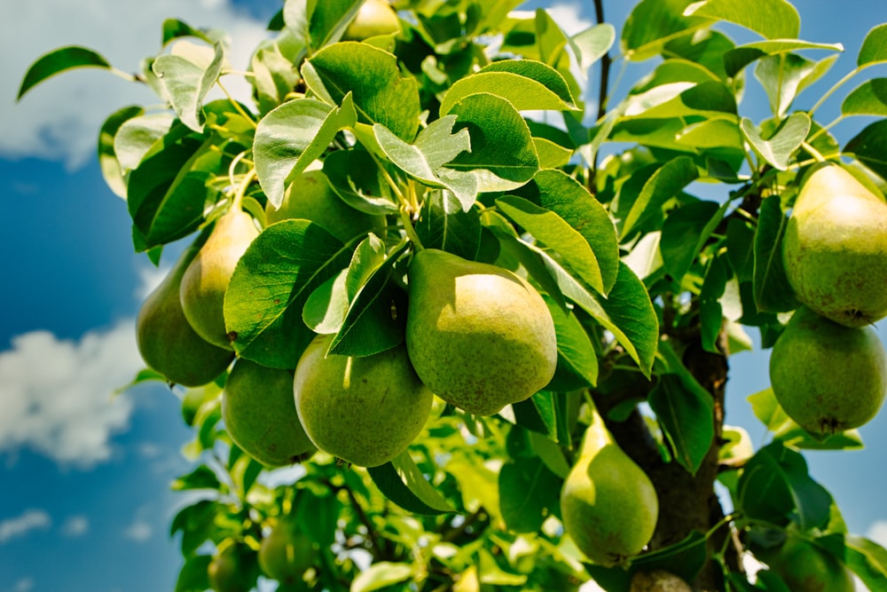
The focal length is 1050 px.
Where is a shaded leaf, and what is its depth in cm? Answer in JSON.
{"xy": [59, 65], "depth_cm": 70.0}
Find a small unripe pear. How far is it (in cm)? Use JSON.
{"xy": [477, 332], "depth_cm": 44.3}
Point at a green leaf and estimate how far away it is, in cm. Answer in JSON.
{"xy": [279, 290], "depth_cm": 48.8}
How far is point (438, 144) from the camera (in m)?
0.453
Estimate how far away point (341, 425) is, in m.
0.459
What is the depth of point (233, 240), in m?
0.521
